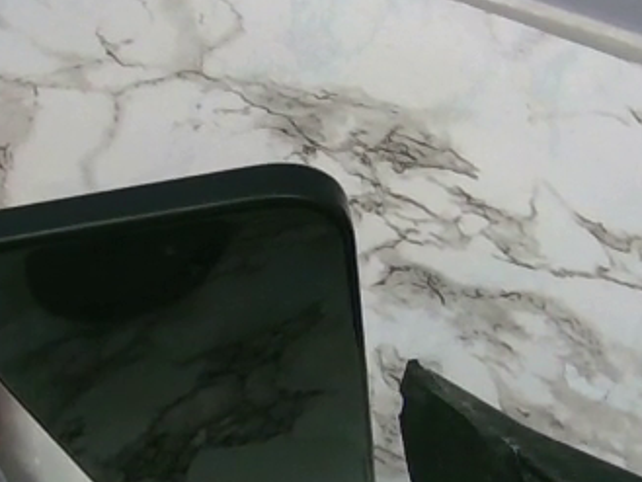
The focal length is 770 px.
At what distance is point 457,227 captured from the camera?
0.306 m

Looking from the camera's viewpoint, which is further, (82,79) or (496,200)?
(82,79)

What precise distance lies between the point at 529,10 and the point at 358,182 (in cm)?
10.7

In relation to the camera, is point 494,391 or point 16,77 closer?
point 494,391

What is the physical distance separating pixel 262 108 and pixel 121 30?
0.272 feet

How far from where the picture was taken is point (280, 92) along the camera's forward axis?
337 mm

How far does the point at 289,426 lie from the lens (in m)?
0.173

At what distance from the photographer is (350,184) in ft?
1.038

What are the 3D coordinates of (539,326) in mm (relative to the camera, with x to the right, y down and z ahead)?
(78, 31, 289)

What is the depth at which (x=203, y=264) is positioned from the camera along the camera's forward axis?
0.122 m

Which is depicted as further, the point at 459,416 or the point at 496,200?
the point at 496,200

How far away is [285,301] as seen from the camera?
13.2 cm

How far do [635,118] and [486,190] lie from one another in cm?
6.4

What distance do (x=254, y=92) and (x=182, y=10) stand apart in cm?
6.0

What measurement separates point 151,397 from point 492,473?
0.078 m

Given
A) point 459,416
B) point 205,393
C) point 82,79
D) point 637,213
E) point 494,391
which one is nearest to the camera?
point 459,416

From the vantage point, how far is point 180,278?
0.124 meters

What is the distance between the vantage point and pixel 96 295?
0.125 m

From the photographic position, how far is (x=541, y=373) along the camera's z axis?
282 millimetres

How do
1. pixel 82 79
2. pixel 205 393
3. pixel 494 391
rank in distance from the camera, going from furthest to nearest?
pixel 82 79 → pixel 494 391 → pixel 205 393

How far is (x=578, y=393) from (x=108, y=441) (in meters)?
0.176

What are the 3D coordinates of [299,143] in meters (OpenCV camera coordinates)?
(-0.010, -0.040, 0.326)

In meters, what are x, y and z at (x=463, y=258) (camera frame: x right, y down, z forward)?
(0.053, 0.007, 0.301)
